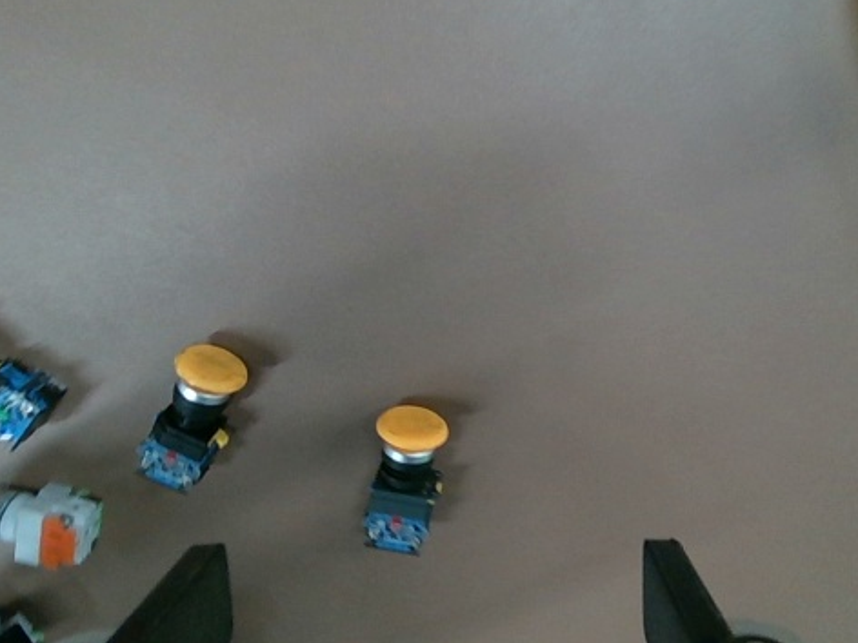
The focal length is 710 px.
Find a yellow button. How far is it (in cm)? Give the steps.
Pixel: (409, 427)
Endpoints: (377, 429), (448, 429)
Apparent size = 448 − 377 = 71 px
Actual size ≈ 3.8 cm
Depth = focal length × actual size ÷ apparent size = 710 × 3.8 ÷ 71 = 38.0 cm
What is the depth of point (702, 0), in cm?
33.0
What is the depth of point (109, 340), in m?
0.400
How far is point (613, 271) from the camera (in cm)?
37.3
